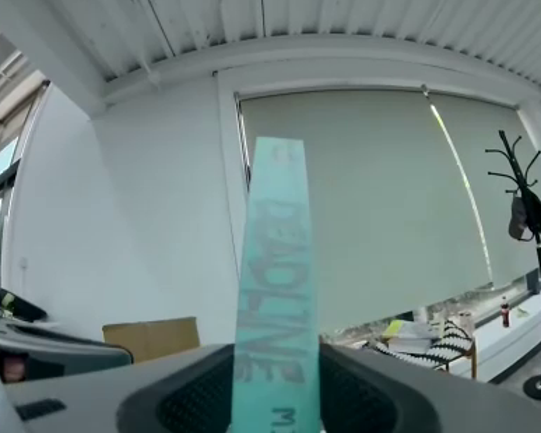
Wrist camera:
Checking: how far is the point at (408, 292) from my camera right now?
112.6 cm.

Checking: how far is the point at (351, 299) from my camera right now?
113.4 cm.

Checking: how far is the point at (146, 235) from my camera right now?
115.2 cm.

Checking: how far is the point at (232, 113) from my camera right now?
135.5 cm.

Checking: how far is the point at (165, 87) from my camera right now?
148.4 cm.

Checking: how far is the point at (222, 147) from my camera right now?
127.7 cm.

